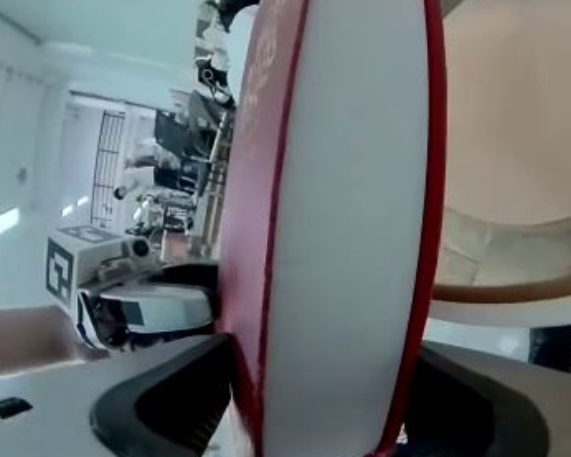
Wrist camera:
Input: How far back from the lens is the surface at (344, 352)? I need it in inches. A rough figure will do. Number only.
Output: 3
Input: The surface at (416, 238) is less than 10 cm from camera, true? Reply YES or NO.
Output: YES
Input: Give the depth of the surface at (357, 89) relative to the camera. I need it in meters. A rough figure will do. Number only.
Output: 0.06
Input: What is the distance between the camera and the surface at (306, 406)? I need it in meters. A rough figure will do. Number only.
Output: 0.07
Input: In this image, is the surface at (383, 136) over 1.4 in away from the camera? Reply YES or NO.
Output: YES
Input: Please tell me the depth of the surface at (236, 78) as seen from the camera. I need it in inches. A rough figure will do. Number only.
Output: 39
